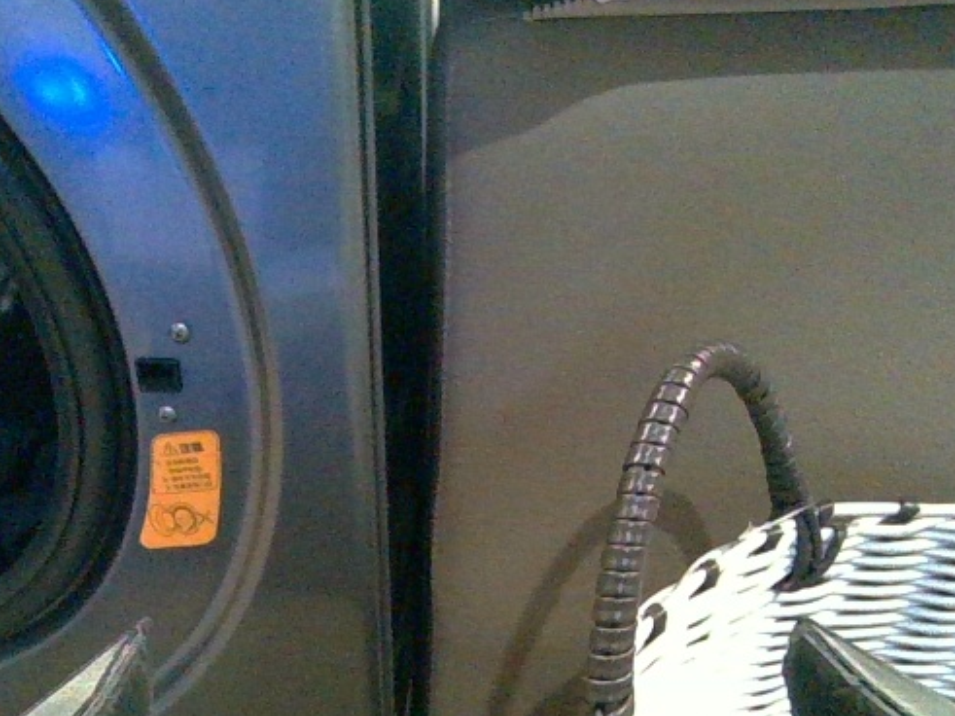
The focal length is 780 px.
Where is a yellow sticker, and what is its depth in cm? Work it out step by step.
Location: (183, 493)
Edge pixels: (149, 486), (221, 493)
Apparent size = √((221 - 149)² + (493 - 486)²) = 72 px
True size ≈ 3.3 cm
Distance = focal length × true size / apparent size = 780 × 3.3 / 72 = 35.8 cm
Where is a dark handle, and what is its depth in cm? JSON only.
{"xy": [611, 643], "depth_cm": 20.1}
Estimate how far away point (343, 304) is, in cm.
29.3
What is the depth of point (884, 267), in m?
0.29
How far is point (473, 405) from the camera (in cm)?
34.1
